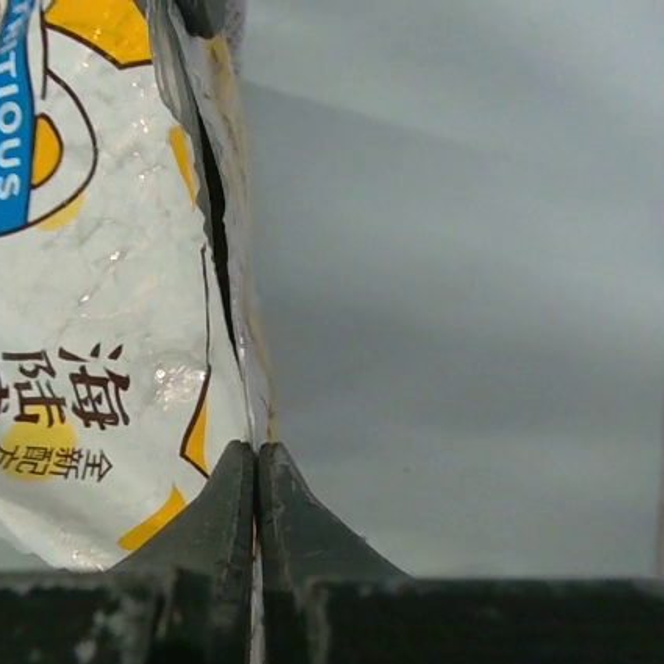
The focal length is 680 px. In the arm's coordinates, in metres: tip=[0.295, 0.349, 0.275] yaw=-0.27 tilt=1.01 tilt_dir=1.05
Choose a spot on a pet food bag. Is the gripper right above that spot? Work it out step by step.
Pet food bag: pixel (30, 152)
Spot straight below the gripper: (102, 439)
Error right in the picture ≈ -0.047 m
Error up in the picture ≈ 0.083 m
Picture right, in the arm's axes = (cos(yaw), sin(yaw)) = (cos(-0.27), sin(-0.27)) = (0.964, -0.267)
Picture up, in the arm's axes = (-sin(yaw), cos(yaw)) = (0.267, 0.964)
Move = error right × picture right + error up × picture up = -0.047 × (0.964, -0.267) + 0.083 × (0.267, 0.964) = (-0.023, 0.093) m
Target = tip + move = (0.295, 0.349) + (-0.023, 0.093) = (0.272, 0.442) m
Distance to move = √((-0.023)² + 0.093²) = 0.096 m
Lined up (within 0.02 m)? 0.096 ≥ 0.02, so no
